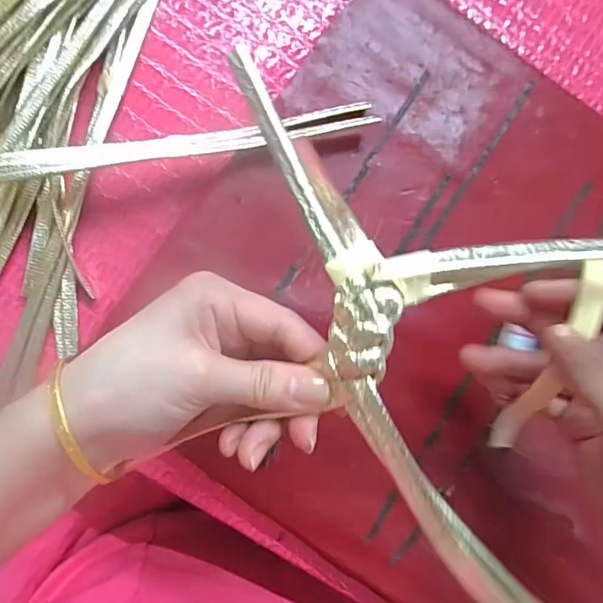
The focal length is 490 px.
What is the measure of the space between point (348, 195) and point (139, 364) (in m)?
0.174

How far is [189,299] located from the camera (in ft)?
0.607

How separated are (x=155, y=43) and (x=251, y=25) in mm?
61

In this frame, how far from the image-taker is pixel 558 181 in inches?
12.38

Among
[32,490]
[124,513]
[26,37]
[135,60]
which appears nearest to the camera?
[32,490]

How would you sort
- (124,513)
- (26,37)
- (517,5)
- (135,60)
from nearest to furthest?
1. (26,37)
2. (135,60)
3. (517,5)
4. (124,513)

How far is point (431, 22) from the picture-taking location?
0.307 m

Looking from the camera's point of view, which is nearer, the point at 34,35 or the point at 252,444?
the point at 252,444

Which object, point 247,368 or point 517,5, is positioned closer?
point 247,368

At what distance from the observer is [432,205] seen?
30.5 cm

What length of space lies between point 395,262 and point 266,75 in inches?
7.68

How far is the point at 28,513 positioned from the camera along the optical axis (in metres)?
0.184

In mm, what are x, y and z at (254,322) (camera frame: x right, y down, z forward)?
(-19, 8, 186)

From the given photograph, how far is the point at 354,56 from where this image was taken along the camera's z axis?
30.0 centimetres

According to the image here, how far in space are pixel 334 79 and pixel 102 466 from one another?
244 millimetres

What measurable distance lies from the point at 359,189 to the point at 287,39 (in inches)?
4.22

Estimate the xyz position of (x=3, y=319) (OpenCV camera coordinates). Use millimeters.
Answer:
(-184, 11, 279)

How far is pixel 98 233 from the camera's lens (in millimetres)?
288

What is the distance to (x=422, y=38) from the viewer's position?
30.6 cm

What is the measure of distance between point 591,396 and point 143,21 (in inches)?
12.18

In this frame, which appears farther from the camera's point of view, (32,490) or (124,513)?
(124,513)

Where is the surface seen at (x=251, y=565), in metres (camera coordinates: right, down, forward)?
(-0.042, 0.213, 0.381)

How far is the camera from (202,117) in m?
0.304
